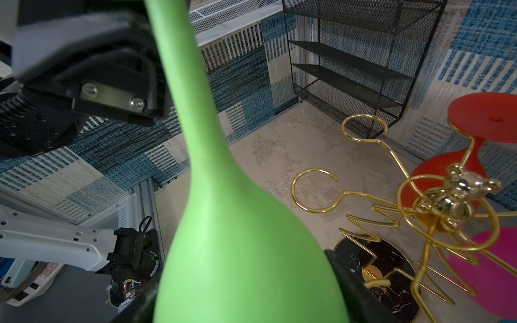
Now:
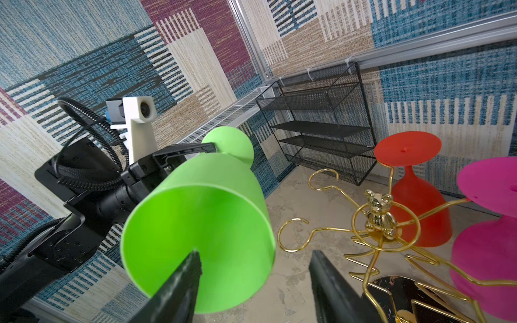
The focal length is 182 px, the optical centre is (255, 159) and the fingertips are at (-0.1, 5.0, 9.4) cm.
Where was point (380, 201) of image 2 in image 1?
[472, 184]
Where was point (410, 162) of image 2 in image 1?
[495, 137]
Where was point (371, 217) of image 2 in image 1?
[435, 197]
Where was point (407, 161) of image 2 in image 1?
[494, 135]
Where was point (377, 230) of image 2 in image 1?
[433, 214]
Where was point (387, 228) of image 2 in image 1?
[452, 218]
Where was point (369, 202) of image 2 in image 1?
[448, 180]
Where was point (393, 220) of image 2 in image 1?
[470, 211]
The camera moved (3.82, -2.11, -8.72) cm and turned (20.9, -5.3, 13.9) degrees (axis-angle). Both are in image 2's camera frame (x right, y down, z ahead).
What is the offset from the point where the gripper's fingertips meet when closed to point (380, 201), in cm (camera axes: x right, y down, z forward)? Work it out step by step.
Same point in image 1: (472, 184)
Lens distortion: small
With the camera's turn undone = (472, 184) rotated by (-20.9, 5.3, -13.9) degrees = (545, 196)
Shift in x = 545 − 380 = 165 px
Pixels from centre = 545 − 255 = 290 px
Depth = (focal length × move right − pixels from centre × move ahead) ÷ shift = (182 × 3.82 − 290 × (-8.72)) ÷ 165 = (695.24 − (-2528.8)) ÷ 165 = 3224.04 ÷ 165 = 19.5 cm
Right of the camera ≈ 13.4 cm
Down from the camera ≈ 4.2 cm
Offset = (right, down, depth) − fingertips = (13.4, 4.2, 19.5) − (-0.1, 5.0, 9.4) = (13.5, -0.8, 10.1) cm
Between the fingers? no
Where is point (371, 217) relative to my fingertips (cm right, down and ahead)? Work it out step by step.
Same point in image 1: (435, 197)
Lens distortion: small
With the camera's turn undone = (435, 197) rotated by (-20.9, 5.3, -13.9) degrees = (510, 223)
Shift in x = 510 − 371 = 139 px
Pixels from centre = 510 − 255 = 255 px
Depth = (focal length × move right − pixels from centre × move ahead) ÷ shift = (182 × 3.82 − 255 × (-8.72)) ÷ 139 = (695.24 − (-2223.6)) ÷ 139 = 2918.84 ÷ 139 = 21.0 cm
Right of the camera ≈ 13.4 cm
Down from the camera ≈ 6.2 cm
Offset = (right, down, depth) − fingertips = (13.4, 6.2, 21.0) − (-0.1, 5.0, 9.4) = (13.5, 1.2, 11.6) cm
Between the fingers? no
